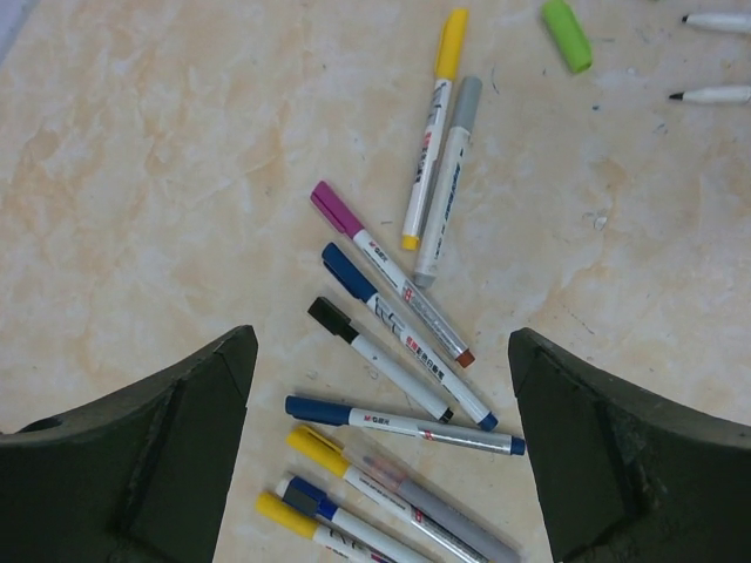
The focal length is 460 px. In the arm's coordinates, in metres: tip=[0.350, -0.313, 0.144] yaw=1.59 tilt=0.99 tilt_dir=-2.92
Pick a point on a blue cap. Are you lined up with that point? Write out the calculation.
Blue cap: at (337, 263)
Where the gripper would land if lowered vertically: (447, 334)
Gap right in the picture ≈ -0.064 m
Gap up in the picture ≈ 0.042 m
Picture right, in the arm's axes = (cos(yaw), sin(yaw)) = (cos(1.59), sin(1.59)) = (-0.019, 1.000)
Picture up, in the arm's axes = (-sin(yaw), cos(yaw)) = (-1.000, -0.019)
Move = gap right × picture right + gap up × picture up = -0.064 × (-0.019, 1.000) + 0.042 × (-1.000, -0.019) = (-0.041, -0.065) m
Goal = tip + move = (0.350, -0.313) + (-0.041, -0.065) = (0.309, -0.378) m
Distance to move = √((-0.041)² + (-0.065)²) = 0.077 m
Lined up (within 0.02 m)? 0.077 ≥ 0.02, so no
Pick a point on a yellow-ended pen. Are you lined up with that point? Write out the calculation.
Yellow-ended pen: at (452, 38)
Where the gripper would land if lowered vertically: (447, 334)
Gap right in the picture ≈ 0.008 m
Gap up in the picture ≈ 0.170 m
Picture right, in the arm's axes = (cos(yaw), sin(yaw)) = (cos(1.59), sin(1.59)) = (-0.019, 1.000)
Picture up, in the arm's axes = (-sin(yaw), cos(yaw)) = (-1.000, -0.019)
Move = gap right × picture right + gap up × picture up = 0.008 × (-0.019, 1.000) + 0.170 × (-1.000, -0.019) = (-0.170, 0.005) m
Goal = tip + move = (0.350, -0.313) + (-0.170, 0.005) = (0.180, -0.308) m
Distance to move = √((-0.170)² + 0.005²) = 0.170 m
Lined up (within 0.02 m)? 0.170 ≥ 0.02, so no
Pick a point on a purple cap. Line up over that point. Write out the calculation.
Purple cap: at (343, 219)
Where the gripper would land if lowered vertically: (447, 334)
Gap right in the picture ≈ -0.060 m
Gap up in the picture ≈ 0.068 m
Picture right, in the arm's axes = (cos(yaw), sin(yaw)) = (cos(1.59), sin(1.59)) = (-0.019, 1.000)
Picture up, in the arm's axes = (-sin(yaw), cos(yaw)) = (-1.000, -0.019)
Move = gap right × picture right + gap up × picture up = -0.060 × (-0.019, 1.000) + 0.068 × (-1.000, -0.019) = (-0.067, -0.061) m
Goal = tip + move = (0.350, -0.313) + (-0.067, -0.061) = (0.283, -0.374) m
Distance to move = √((-0.067)² + (-0.061)²) = 0.091 m
Already lined up (within 0.02 m)? 0.091 ≥ 0.02, so no
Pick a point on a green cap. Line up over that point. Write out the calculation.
Green cap: at (572, 41)
Where the gripper would land if lowered vertically: (447, 334)
Gap right in the picture ≈ 0.072 m
Gap up in the picture ≈ 0.159 m
Picture right, in the arm's axes = (cos(yaw), sin(yaw)) = (cos(1.59), sin(1.59)) = (-0.019, 1.000)
Picture up, in the arm's axes = (-sin(yaw), cos(yaw)) = (-1.000, -0.019)
Move = gap right × picture right + gap up × picture up = 0.072 × (-0.019, 1.000) + 0.159 × (-1.000, -0.019) = (-0.160, 0.069) m
Goal = tip + move = (0.350, -0.313) + (-0.160, 0.069) = (0.190, -0.244) m
Distance to move = √((-0.160)² + 0.069²) = 0.174 m
Already lined up (within 0.02 m)? 0.174 ≥ 0.02, so no
